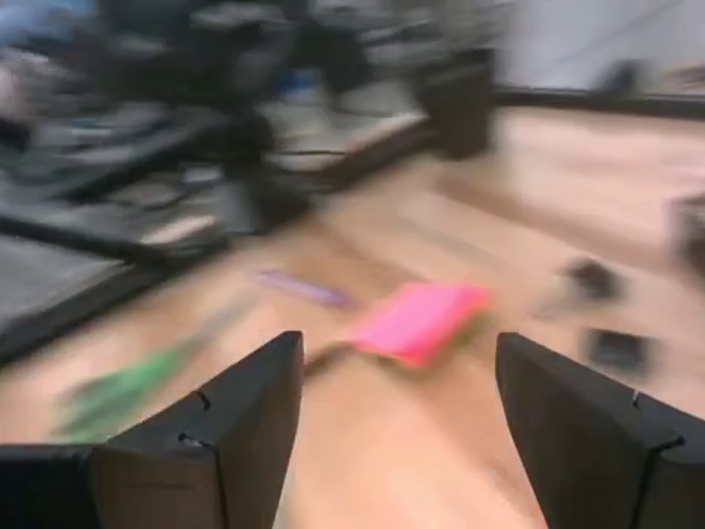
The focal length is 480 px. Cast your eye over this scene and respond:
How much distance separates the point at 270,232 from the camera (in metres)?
0.564

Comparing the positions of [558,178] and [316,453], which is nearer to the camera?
[316,453]

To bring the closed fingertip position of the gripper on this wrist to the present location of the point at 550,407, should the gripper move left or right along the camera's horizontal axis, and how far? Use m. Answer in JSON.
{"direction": "right", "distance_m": 0.023}

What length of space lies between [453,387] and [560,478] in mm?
210

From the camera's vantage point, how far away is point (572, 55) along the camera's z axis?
3.435m

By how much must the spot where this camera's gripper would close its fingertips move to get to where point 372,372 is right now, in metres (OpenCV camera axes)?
(0.002, 0.053, 0.208)

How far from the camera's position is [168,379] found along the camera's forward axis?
1.256 ft

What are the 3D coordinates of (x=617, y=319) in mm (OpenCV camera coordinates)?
(161, 33, 287)

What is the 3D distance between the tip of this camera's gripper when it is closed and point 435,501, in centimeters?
15.6

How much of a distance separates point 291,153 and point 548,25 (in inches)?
156.30

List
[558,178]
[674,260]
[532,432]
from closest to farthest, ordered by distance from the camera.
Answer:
1. [532,432]
2. [674,260]
3. [558,178]

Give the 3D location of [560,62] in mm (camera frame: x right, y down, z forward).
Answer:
(1485, -1443, 3383)

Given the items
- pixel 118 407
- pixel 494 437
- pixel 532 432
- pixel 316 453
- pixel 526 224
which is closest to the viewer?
pixel 532 432

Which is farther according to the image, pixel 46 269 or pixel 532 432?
pixel 46 269

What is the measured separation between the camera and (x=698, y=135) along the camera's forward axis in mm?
436

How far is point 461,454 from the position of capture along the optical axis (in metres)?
0.246

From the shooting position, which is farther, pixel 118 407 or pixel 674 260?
pixel 118 407

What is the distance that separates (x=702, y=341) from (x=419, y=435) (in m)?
0.162

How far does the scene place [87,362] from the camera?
0.448 meters

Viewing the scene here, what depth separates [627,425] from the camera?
6.4 centimetres

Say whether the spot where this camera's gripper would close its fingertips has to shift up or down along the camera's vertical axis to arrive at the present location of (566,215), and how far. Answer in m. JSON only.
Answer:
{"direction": "up", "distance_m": 0.060}

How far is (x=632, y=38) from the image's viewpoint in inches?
124.78

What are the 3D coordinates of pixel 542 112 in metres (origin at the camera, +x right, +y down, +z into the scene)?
(0.244, -0.195, 0.608)

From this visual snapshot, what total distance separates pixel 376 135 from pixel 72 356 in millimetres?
459

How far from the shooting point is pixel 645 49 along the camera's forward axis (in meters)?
3.101

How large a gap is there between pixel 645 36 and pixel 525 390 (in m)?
3.923

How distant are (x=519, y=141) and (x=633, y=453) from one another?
1.791 ft
